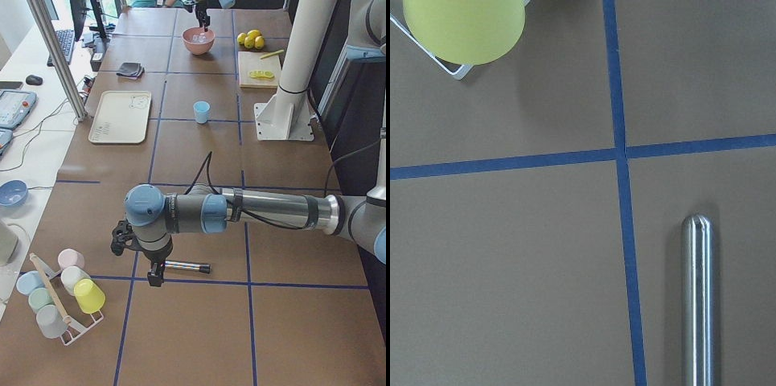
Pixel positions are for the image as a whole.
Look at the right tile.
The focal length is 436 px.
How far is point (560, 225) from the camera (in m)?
0.36
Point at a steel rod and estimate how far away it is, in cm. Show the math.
Pixel: (696, 329)
Opposite edges: (682, 332), (713, 332)
Span in the image = 713 - 682 = 31 px
Actual span: about 2.4 cm
Depth = focal length * actual span / span in the image = 436 * 2.4 / 31 = 33.8 cm
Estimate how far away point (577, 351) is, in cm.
36.6
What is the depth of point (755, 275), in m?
0.36
